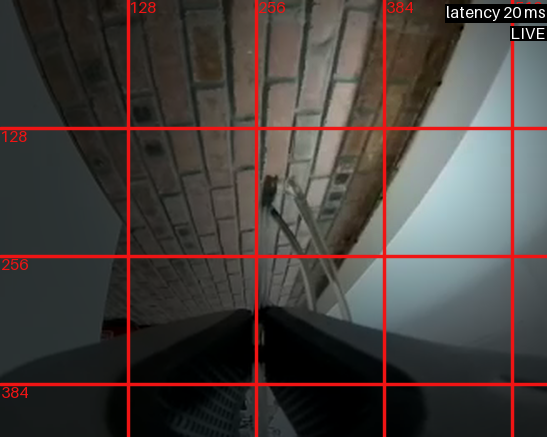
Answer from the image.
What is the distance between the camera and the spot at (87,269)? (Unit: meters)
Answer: 0.417 meters.
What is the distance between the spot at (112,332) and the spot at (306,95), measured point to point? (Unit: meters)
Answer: About 1.640 meters, straight-line.
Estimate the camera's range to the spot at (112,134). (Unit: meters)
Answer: The depth is 0.384 meters.
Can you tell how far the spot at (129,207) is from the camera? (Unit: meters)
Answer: That's 0.549 meters.
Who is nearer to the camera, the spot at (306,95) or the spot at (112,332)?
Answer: The spot at (306,95) is nearer.
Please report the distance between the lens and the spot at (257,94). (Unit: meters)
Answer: That's 0.387 meters.
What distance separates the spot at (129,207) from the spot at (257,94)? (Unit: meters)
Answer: Around 0.403 meters, point to point.
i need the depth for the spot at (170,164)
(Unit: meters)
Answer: I'd estimate 0.469 meters.
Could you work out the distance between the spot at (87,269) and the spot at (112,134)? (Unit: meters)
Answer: Roughly 0.264 meters in a straight line.
